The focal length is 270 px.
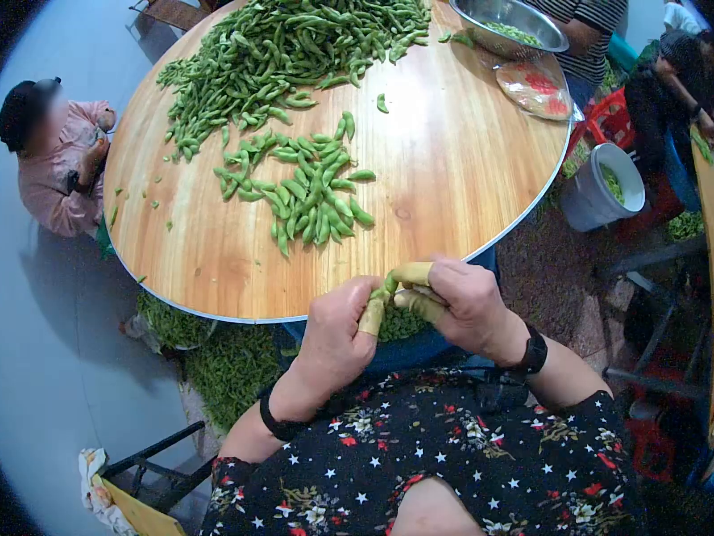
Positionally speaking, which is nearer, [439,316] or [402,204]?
[439,316]

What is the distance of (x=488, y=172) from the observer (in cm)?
31.9

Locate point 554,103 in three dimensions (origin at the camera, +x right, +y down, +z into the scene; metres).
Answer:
(0.323, -0.276, 0.302)

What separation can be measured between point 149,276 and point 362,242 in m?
0.36

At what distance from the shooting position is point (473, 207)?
1.032 feet

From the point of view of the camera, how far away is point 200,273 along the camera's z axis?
350mm

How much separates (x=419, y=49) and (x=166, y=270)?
58.1 cm

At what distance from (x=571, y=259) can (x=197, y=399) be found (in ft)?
6.38

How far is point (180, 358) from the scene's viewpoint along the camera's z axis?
0.98 m

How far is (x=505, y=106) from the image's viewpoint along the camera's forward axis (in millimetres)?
331

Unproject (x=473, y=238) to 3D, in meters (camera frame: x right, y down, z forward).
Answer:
(0.141, -0.036, 0.310)

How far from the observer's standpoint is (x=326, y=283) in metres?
0.32

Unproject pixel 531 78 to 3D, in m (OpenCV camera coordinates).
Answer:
(0.292, -0.327, 0.312)

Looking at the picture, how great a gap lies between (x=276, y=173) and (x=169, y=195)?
21.6 centimetres

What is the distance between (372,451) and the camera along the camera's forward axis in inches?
8.21

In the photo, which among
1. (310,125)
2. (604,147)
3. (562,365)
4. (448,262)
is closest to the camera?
(448,262)

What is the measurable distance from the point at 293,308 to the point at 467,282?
20.8cm

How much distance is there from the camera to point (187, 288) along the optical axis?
1.160 feet

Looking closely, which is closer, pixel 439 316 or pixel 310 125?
pixel 439 316

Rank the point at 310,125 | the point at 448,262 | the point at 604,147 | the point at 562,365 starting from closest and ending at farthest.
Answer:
the point at 448,262
the point at 562,365
the point at 310,125
the point at 604,147

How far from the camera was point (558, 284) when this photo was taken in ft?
3.19

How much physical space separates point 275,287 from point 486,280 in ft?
0.80
